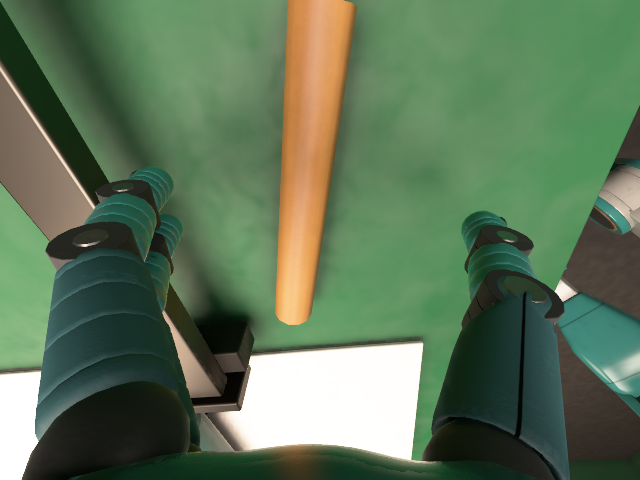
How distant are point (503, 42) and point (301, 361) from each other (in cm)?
26.5

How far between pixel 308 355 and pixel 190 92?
221 millimetres

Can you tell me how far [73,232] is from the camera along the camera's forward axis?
0.070m

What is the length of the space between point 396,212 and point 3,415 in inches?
20.07

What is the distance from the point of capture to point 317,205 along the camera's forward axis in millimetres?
146

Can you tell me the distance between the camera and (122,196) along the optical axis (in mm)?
88

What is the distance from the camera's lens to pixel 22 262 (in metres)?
0.204

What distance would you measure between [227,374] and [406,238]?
176mm

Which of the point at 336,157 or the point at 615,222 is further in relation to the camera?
the point at 615,222

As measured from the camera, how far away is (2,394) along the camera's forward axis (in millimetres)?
300

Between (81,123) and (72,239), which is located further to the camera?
(81,123)

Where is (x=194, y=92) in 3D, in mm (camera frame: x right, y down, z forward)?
(-64, -75, 140)

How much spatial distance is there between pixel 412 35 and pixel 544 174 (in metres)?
0.111

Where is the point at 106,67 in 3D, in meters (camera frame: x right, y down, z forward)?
(-0.105, -0.085, 0.134)

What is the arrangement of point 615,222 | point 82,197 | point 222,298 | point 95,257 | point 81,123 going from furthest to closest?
point 615,222
point 222,298
point 81,123
point 82,197
point 95,257

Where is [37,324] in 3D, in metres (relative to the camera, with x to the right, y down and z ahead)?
(-0.252, 0.075, 0.244)

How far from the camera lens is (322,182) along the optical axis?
140 millimetres

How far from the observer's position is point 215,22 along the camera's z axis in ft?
0.406

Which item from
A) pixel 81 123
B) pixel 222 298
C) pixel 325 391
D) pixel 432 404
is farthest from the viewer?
pixel 432 404

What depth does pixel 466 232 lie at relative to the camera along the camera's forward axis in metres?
0.122

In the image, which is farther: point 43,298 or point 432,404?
point 432,404

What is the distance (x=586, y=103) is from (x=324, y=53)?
0.456ft

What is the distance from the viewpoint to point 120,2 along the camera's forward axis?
0.395 ft
